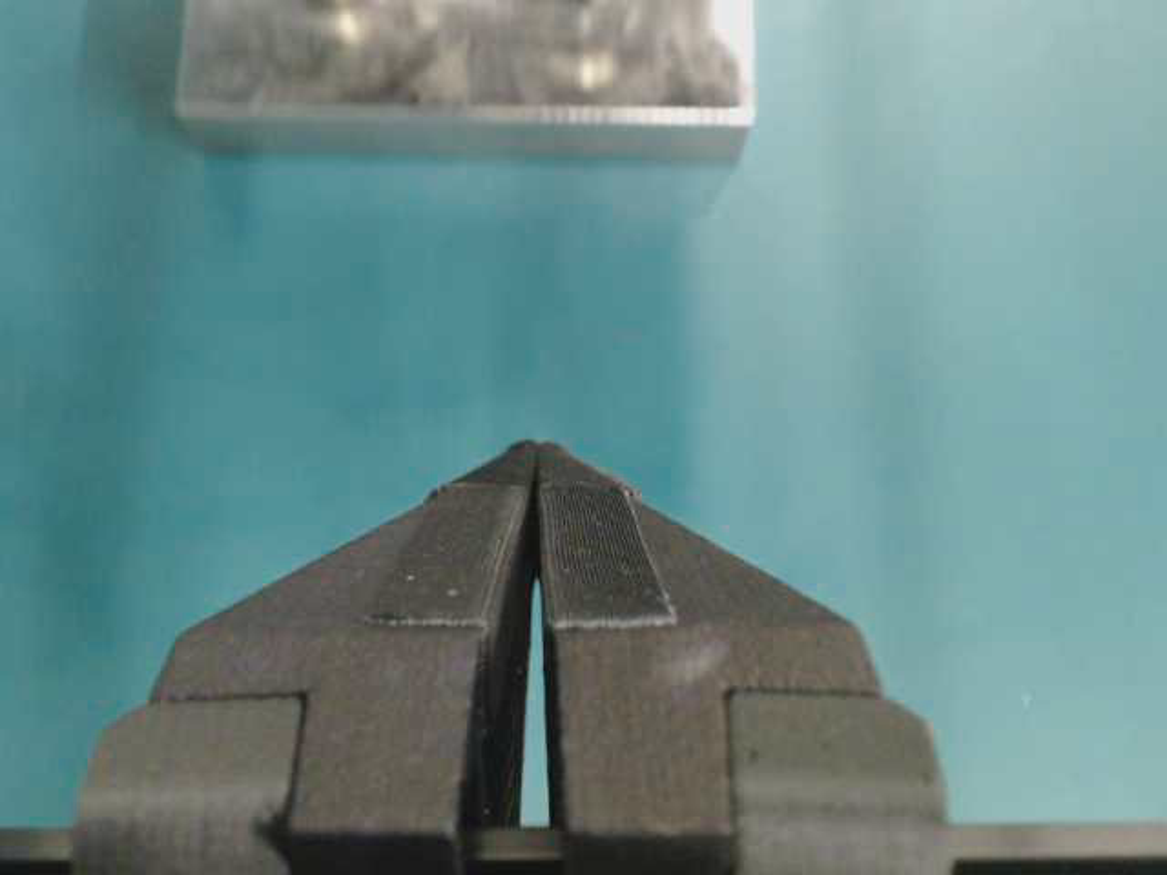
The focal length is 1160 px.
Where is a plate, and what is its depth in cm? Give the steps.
Pixel: (467, 126)
Endpoints: (175, 80), (753, 80)
Apparent span = 753 − 175 = 578 px
True span ≈ 15.2 cm
Depth = focal length × true span ÷ apparent span = 1160 × 15.2 ÷ 578 = 30.5 cm
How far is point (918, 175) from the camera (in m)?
0.323
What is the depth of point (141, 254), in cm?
31.8
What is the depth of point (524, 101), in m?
0.303
